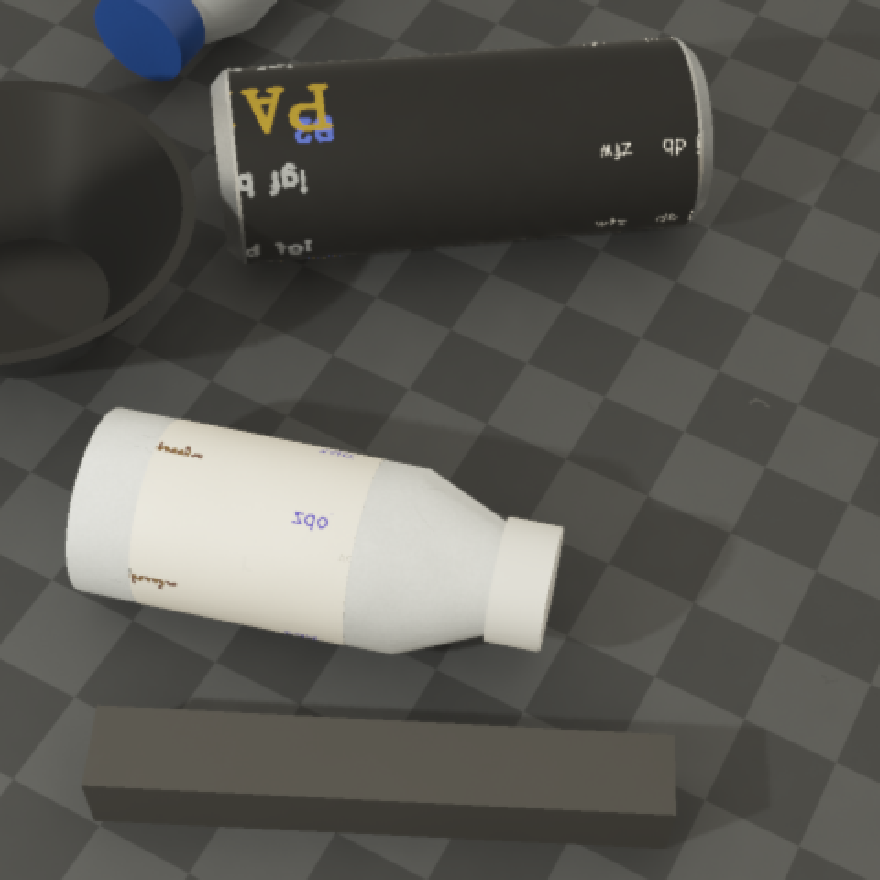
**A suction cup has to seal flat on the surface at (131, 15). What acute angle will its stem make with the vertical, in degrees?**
90 degrees

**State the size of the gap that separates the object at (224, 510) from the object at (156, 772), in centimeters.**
1.8 cm

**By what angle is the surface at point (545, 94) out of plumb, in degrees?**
74 degrees

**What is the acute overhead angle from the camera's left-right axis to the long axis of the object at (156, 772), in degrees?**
3 degrees

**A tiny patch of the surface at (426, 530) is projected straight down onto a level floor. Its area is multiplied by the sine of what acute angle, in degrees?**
65 degrees

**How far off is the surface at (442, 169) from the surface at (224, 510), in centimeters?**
12.0 cm

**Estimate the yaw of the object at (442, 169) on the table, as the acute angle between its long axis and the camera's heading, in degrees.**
81 degrees

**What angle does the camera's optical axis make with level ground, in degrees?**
54 degrees

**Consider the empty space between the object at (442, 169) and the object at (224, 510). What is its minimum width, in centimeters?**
6.3 cm

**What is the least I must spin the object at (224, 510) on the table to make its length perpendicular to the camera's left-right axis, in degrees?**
78 degrees

